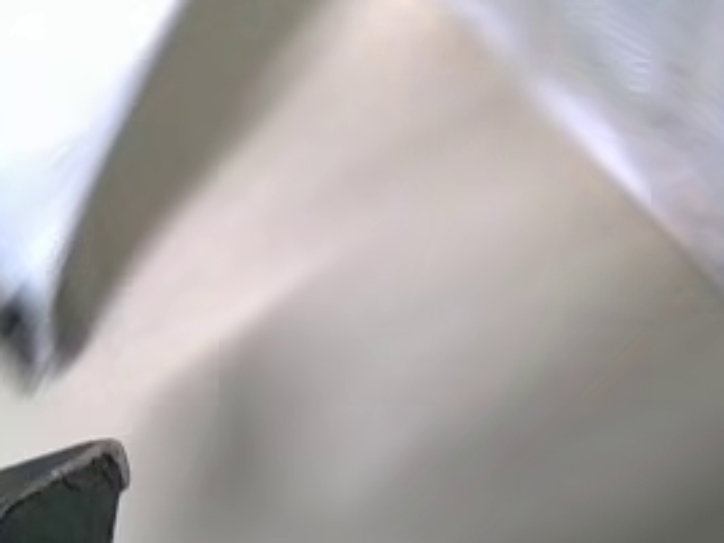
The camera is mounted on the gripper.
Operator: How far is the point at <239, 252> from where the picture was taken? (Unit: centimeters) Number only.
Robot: 13.4
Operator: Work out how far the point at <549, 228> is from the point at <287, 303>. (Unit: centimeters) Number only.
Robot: 3.4
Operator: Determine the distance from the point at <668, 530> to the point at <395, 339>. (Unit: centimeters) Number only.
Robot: 3.9
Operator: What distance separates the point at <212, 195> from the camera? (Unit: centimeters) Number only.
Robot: 13.5
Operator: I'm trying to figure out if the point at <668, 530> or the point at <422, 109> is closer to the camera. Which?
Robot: point at <668, 530>
